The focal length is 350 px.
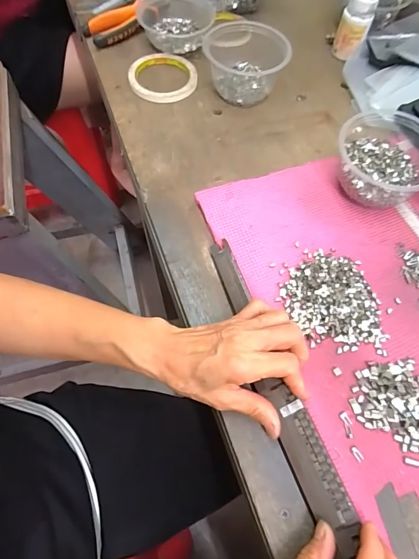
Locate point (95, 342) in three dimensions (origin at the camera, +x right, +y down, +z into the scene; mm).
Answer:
(-100, 55, 315)

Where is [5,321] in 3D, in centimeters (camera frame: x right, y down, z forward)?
(-18.3, 3.8, 32.3)

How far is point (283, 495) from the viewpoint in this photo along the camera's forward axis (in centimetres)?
29.7

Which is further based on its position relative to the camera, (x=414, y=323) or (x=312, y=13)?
(x=312, y=13)

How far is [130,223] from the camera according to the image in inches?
46.44

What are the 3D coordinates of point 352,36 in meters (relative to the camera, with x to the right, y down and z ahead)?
(0.216, -0.366, 0.521)

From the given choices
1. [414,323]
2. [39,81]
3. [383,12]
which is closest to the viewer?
[414,323]

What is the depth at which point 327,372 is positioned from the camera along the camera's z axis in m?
0.331

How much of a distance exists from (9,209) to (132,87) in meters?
0.237

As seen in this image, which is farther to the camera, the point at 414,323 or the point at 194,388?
the point at 414,323

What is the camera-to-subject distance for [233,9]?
1.904ft

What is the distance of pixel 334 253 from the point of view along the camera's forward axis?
386mm

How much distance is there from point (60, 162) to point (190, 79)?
1.254 ft

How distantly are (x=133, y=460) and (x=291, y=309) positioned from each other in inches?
14.91

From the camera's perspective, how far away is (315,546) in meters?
0.260

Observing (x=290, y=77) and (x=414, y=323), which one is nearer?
(x=414, y=323)

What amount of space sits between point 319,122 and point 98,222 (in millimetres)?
684

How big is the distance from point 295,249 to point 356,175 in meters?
0.108

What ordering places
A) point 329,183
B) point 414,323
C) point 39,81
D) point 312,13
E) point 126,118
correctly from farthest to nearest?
point 39,81
point 312,13
point 126,118
point 329,183
point 414,323

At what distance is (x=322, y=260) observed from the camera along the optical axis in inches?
14.87

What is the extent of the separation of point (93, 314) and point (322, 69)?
0.503m

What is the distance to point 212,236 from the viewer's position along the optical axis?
40.1 centimetres

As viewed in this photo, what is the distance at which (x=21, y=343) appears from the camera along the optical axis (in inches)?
12.97
